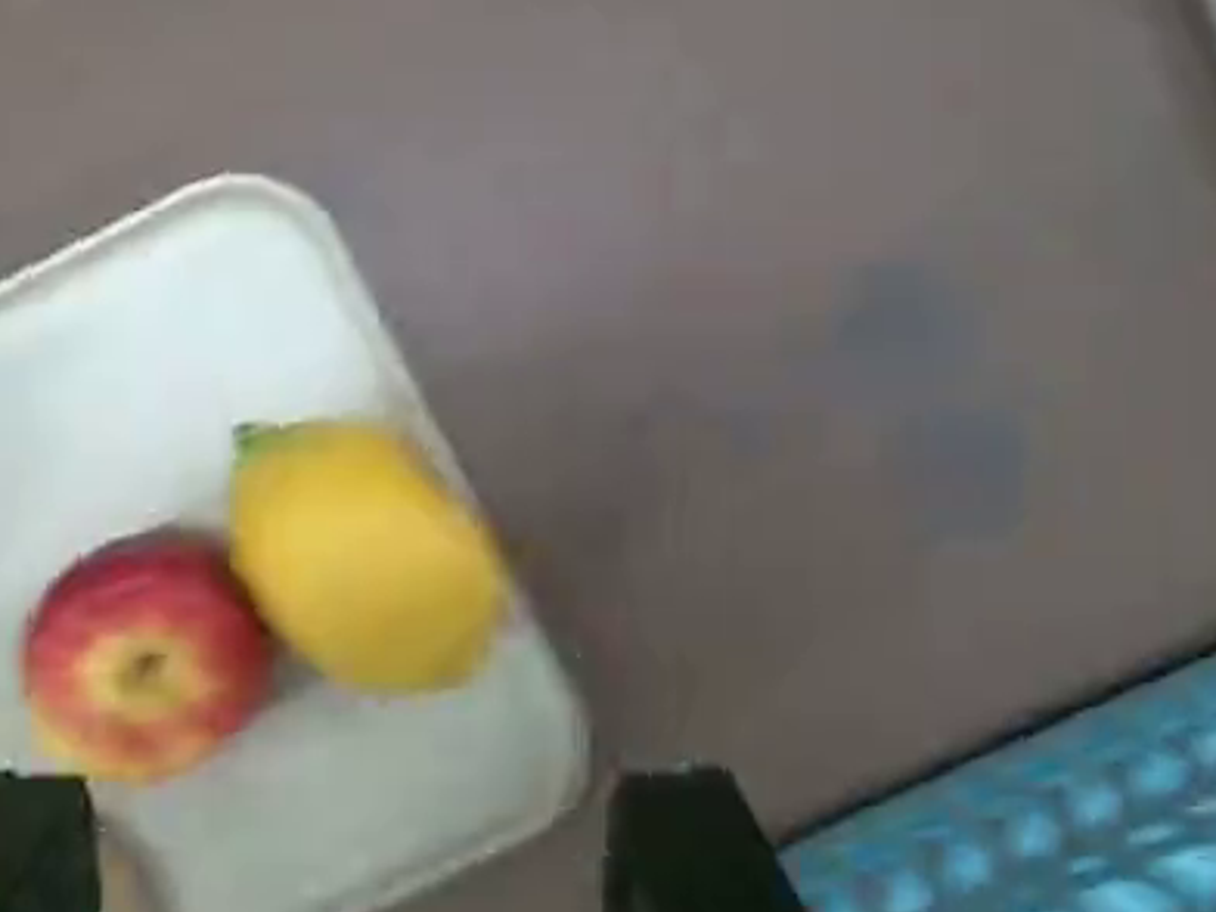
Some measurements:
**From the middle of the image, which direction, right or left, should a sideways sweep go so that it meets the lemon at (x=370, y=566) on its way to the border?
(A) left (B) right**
(A)

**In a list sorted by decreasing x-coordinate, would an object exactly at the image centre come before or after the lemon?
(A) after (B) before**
(B)

